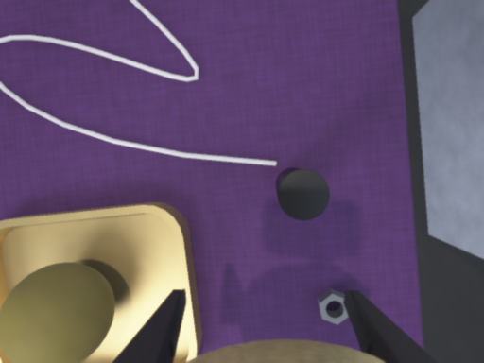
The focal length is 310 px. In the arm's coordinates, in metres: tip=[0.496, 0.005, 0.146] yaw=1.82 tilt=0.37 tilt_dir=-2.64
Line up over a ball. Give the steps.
Ball: pixel (57, 315)
Where the gripper would land: (267, 240)
Gap right in the image ≈ -0.120 m
Gap up in the image ≈ -0.032 m
Image right, in the arm's axes = (cos(yaw), sin(yaw)) = (cos(1.82), sin(1.82)) = (-0.247, 0.969)
Image up, in the arm's axes = (-sin(yaw), cos(yaw)) = (-0.969, -0.247)
Move = gap right · image right + gap up · image up = -0.120 · (-0.247, 0.969) + (-0.032) · (-0.969, -0.247) = (0.061, -0.108) m
New position = tip + move = (0.496, 0.005) + (0.061, -0.108) = (0.557, -0.103) m
Length of the move = √(0.061² + (-0.108)²) = 0.124 m
Lined up to begin with (within 0.02 m)? 0.124 ≥ 0.02, so no
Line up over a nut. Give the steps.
Nut: pixel (336, 314)
Where the gripper would land: (267, 240)
Gap right in the image ≈ 0.048 m
Gap up in the image ≈ -0.050 m
Image right, in the arm's axes = (cos(yaw), sin(yaw)) = (cos(1.82), sin(1.82)) = (-0.247, 0.969)
Image up, in the arm's axes = (-sin(yaw), cos(yaw)) = (-0.969, -0.247)
Move = gap right · image right + gap up · image up = 0.048 · (-0.247, 0.969) + (-0.050) · (-0.969, -0.247) = (0.037, 0.059) m
New position = tip + move = (0.496, 0.005) + (0.037, 0.059) = (0.533, 0.064) m
Length of the move = √(0.037² + 0.059²) = 0.070 m
Lined up to begin with (within 0.02 m)? 0.070 ≥ 0.02, so no
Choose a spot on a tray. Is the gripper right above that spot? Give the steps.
Tray: pixel (119, 257)
Where the gripper would land: (267, 240)
Gap right in the image ≈ -0.113 m
Gap up in the image ≈ -0.017 m
Image right, in the arm's axes = (cos(yaw), sin(yaw)) = (cos(1.82), sin(1.82)) = (-0.247, 0.969)
Image up, in the arm's axes = (-sin(yaw), cos(yaw)) = (-0.969, -0.247)
Move = gap right · image right + gap up · image up = -0.113 · (-0.247, 0.969) + (-0.017) · (-0.969, -0.247) = (0.044, -0.105) m
New position = tip + move = (0.496, 0.005) + (0.044, -0.105) = (0.540, -0.100) m
Length of the move = √(0.044² + (-0.105)²) = 0.114 m
Lined up (within 0.02 m)? 0.114 ≥ 0.02, so no
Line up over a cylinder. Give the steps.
Cylinder: pixel (302, 193)
Where the gripper would land: (267, 240)
Gap right in the image ≈ 0.016 m
Gap up in the image ≈ 0.041 m
Image right, in the arm's axes = (cos(yaw), sin(yaw)) = (cos(1.82), sin(1.82)) = (-0.247, 0.969)
Image up, in the arm's axes = (-sin(yaw), cos(yaw)) = (-0.969, -0.247)
Move = gap right · image right + gap up · image up = 0.016 · (-0.247, 0.969) + 0.041 · (-0.969, -0.247) = (-0.044, 0.005) m
New position = tip + move = (0.496, 0.005) + (-0.044, 0.005) = (0.452, 0.010) m
Length of the move = √((-0.044)² + 0.005²) = 0.044 m
Lined up to begin with (within 0.02 m)? 0.044 ≥ 0.02, so no
